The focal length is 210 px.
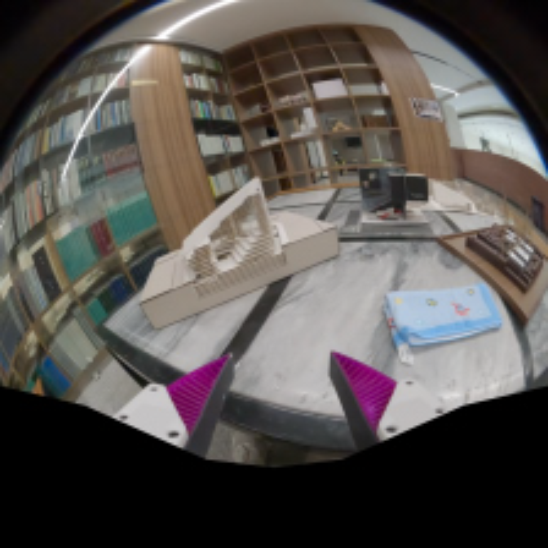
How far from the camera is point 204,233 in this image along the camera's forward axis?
51.5 cm

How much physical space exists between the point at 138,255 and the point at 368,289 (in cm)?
155.3

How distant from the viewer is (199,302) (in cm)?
48.9

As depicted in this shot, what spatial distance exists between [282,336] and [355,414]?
0.30 metres

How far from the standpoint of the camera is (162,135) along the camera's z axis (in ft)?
4.74

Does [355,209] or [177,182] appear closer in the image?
[355,209]

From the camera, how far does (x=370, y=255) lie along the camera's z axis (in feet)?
1.82

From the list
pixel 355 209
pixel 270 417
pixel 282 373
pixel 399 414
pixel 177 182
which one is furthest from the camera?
pixel 177 182

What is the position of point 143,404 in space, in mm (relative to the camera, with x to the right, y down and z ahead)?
(-65, 65, 74)

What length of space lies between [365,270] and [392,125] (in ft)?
9.98

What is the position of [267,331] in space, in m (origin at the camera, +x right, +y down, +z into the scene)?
(-0.012, 0.110, 0.397)

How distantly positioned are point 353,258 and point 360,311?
22.2 cm

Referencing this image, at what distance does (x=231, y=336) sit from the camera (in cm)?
40.6

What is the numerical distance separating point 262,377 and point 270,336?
9.2 cm

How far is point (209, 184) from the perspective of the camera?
202.2cm

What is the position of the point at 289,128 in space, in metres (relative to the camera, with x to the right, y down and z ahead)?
(0.251, -2.349, 2.878)

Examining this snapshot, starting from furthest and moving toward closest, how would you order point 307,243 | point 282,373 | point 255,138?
point 255,138 → point 307,243 → point 282,373

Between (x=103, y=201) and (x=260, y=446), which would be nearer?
(x=260, y=446)

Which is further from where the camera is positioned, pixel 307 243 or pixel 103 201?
pixel 103 201

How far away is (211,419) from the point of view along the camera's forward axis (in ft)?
0.30

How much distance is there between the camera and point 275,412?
0.804ft

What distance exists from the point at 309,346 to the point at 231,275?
0.833ft

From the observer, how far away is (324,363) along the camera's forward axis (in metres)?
0.30
